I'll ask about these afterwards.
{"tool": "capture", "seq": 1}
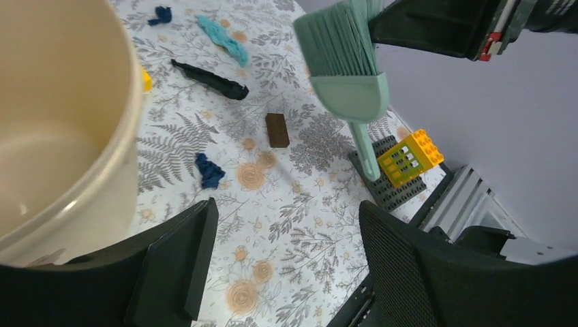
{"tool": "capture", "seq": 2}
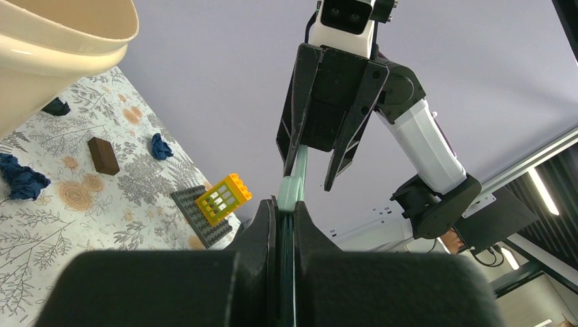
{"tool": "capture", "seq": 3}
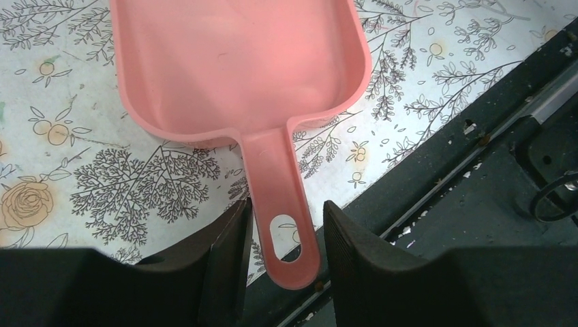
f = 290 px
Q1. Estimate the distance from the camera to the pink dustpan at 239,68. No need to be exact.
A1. 187 millimeters

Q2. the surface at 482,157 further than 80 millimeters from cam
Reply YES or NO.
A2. YES

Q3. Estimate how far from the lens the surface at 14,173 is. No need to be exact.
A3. 167 millimeters

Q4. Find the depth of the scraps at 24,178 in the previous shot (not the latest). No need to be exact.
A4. 309 millimeters

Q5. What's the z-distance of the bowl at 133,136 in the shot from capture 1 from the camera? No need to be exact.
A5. 174 millimeters

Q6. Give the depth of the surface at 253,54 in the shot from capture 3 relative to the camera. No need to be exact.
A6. 188 millimeters

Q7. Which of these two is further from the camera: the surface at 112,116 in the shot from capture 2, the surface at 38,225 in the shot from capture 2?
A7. the surface at 112,116 in the shot from capture 2

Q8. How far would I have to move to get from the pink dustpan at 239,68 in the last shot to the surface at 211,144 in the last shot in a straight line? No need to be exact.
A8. 56 millimeters

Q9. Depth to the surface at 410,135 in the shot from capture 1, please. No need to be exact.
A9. 478 millimeters

